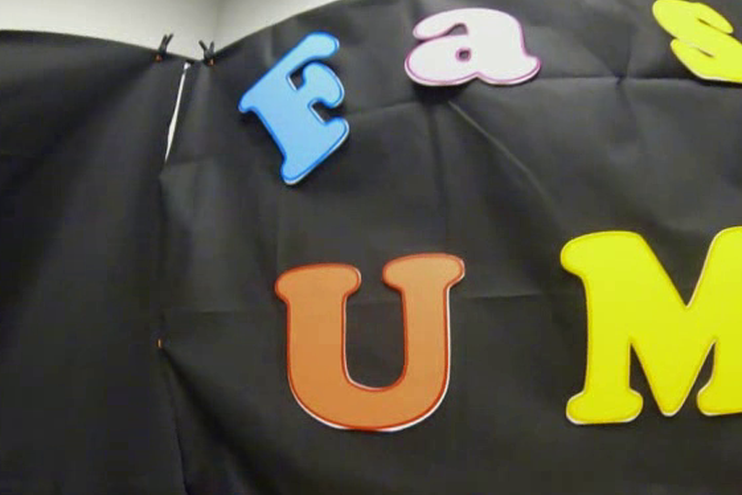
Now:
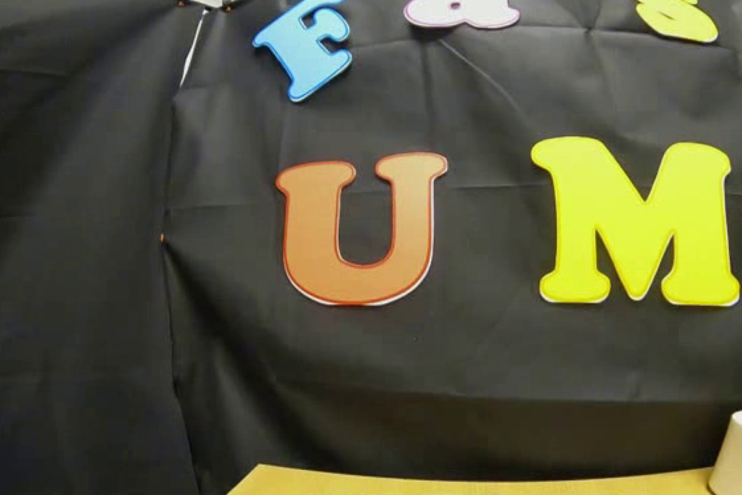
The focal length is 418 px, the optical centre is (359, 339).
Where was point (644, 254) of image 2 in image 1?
[682, 366]
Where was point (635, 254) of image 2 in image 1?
[671, 367]
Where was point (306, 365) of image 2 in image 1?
[320, 486]
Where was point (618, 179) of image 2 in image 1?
[658, 281]
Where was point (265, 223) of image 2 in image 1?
[266, 333]
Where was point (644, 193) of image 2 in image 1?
[686, 296]
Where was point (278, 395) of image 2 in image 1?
out of view
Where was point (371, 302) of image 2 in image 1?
[385, 427]
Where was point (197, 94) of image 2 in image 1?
[184, 172]
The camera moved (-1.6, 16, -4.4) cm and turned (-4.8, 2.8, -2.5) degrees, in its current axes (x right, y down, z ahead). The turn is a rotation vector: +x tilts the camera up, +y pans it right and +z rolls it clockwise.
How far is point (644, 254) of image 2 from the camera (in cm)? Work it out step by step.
Same point in image 1: (682, 366)
Lens distortion: too large to triangulate
Depth by eye: about 48.5 cm
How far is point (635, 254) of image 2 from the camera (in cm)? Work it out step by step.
Same point in image 1: (671, 367)
Lens distortion: too large to triangulate
Depth by eye: about 49.2 cm
